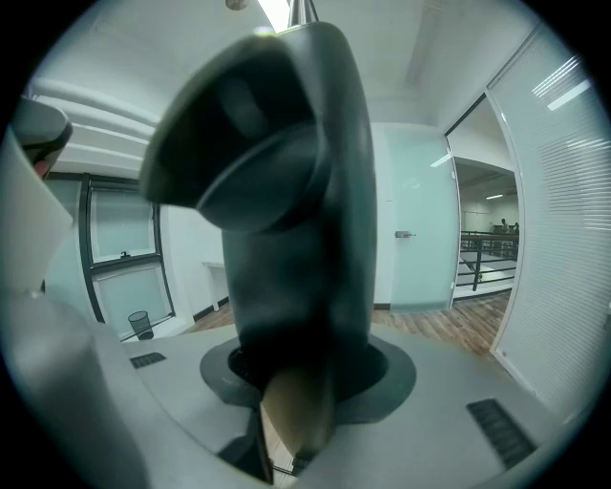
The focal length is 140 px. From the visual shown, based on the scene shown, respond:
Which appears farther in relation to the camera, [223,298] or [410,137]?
[223,298]

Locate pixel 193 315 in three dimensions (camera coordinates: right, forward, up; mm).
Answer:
(-1471, 1471, -932)

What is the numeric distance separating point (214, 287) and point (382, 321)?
90.13 inches

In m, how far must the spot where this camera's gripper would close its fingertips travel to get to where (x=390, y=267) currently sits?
1.847

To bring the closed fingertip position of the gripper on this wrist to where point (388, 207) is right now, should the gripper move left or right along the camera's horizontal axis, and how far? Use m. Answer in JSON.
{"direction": "right", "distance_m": 0.970}

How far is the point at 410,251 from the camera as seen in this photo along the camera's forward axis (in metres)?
1.523

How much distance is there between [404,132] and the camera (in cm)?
136.5

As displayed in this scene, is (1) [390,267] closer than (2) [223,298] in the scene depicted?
Yes

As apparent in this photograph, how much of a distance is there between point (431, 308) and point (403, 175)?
1767 millimetres

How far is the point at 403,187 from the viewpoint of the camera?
146.7 centimetres

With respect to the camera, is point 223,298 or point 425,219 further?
point 223,298

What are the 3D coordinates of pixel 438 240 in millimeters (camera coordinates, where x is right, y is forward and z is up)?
(1609, 1398, 44)

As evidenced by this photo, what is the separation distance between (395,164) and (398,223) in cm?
72.8

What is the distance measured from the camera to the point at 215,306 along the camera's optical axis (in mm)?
1803

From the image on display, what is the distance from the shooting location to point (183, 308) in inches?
52.45

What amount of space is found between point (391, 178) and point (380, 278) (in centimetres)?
123.7

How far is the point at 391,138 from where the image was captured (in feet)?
4.666

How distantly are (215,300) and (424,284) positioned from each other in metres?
2.851

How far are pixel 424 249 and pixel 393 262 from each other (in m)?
0.417

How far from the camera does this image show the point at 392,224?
1.556 metres

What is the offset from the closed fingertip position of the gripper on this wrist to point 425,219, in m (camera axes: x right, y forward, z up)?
(1.424, 1.322, 0.348)

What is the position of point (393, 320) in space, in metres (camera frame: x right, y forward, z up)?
(1.050, 1.467, -0.925)

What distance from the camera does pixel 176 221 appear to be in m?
1.301

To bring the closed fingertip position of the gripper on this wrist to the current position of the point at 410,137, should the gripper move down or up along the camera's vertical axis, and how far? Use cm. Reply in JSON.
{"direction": "up", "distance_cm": 141.5}

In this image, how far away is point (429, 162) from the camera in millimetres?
1322
